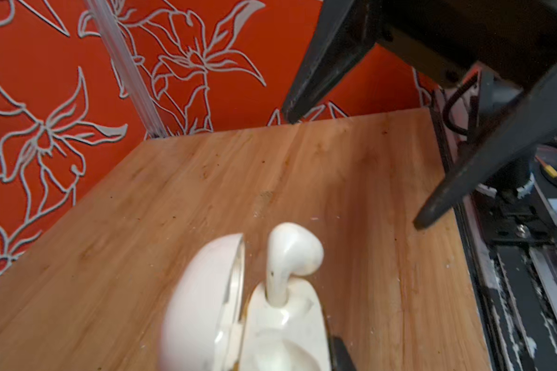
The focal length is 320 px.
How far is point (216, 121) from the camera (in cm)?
87.4
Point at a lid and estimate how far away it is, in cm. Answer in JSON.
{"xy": [200, 328], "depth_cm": 6.8}
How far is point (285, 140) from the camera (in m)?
0.657
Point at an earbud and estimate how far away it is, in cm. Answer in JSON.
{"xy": [288, 238], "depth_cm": 9.1}
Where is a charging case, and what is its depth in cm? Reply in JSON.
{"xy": [269, 346], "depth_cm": 7.2}
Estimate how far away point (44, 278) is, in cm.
49.7
